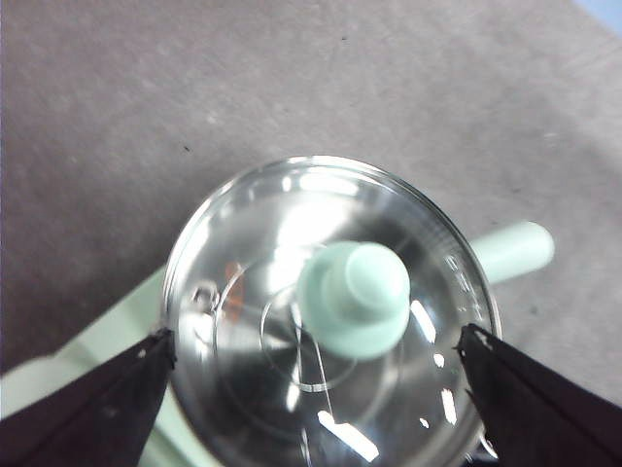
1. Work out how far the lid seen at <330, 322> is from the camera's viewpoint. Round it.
18 cm
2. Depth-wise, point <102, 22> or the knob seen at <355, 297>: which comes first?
the knob seen at <355, 297>
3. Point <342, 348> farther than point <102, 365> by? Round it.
8 cm
